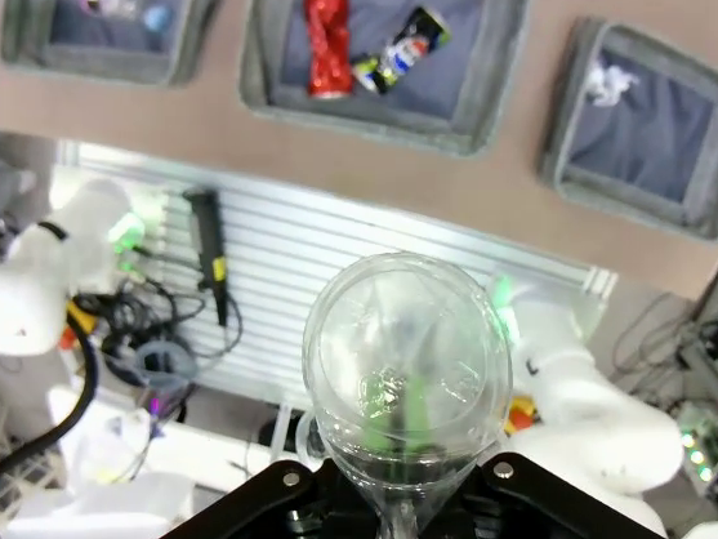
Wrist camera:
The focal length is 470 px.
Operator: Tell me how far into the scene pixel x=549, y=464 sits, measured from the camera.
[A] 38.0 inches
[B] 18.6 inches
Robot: [B] 18.6 inches
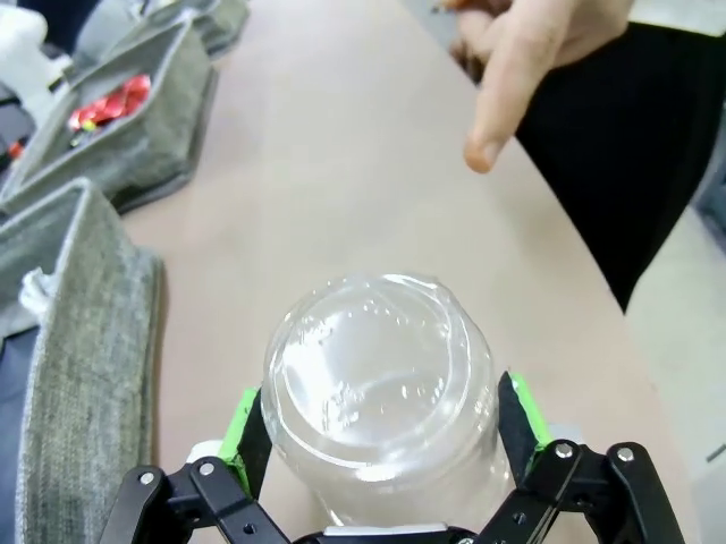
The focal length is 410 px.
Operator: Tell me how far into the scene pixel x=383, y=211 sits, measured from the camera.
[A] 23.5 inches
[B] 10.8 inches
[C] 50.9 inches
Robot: [B] 10.8 inches
